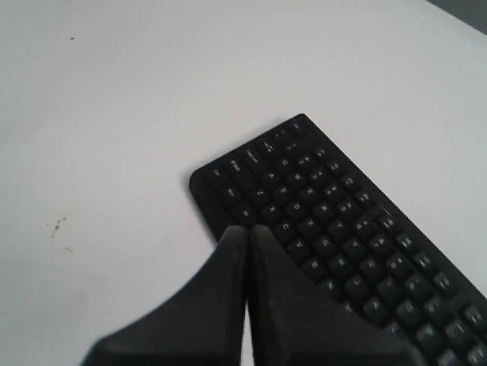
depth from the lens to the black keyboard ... 310 mm
